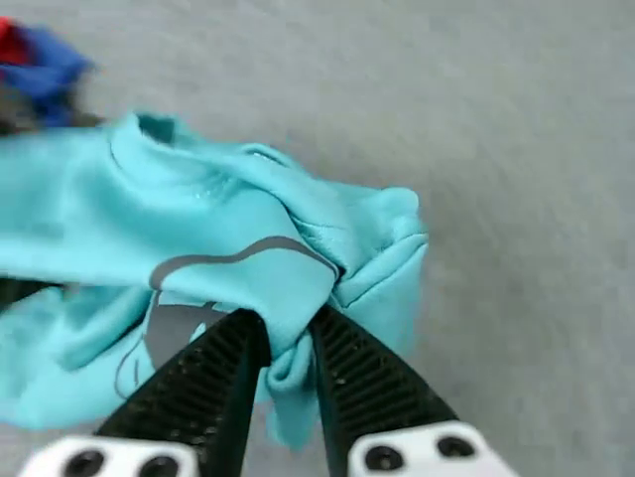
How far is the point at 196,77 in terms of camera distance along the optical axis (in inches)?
13.43

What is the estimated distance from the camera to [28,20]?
35.0 centimetres

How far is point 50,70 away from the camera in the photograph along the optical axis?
33.3cm

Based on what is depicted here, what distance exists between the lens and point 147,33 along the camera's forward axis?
0.349m

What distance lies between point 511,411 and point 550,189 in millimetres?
156

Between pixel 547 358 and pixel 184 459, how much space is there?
29.2 cm

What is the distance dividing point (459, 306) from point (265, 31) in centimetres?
25.0

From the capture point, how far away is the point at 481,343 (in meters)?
0.301

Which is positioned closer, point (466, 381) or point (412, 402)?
point (412, 402)

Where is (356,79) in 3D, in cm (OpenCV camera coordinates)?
(3.8, -11.6, 34.2)

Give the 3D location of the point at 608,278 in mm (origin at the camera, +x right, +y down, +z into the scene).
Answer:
(208, 31, 311)

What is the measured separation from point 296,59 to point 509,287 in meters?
0.227

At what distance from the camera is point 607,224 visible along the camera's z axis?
32.0cm

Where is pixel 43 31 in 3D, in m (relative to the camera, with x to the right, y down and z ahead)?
(-0.201, -0.154, 0.346)

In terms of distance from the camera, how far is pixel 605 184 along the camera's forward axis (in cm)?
32.7

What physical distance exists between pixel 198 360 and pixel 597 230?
1.040 feet

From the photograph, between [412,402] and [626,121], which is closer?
[412,402]

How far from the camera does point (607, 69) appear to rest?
0.350 m

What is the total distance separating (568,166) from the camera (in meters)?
0.330

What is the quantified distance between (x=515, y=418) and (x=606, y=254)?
130mm
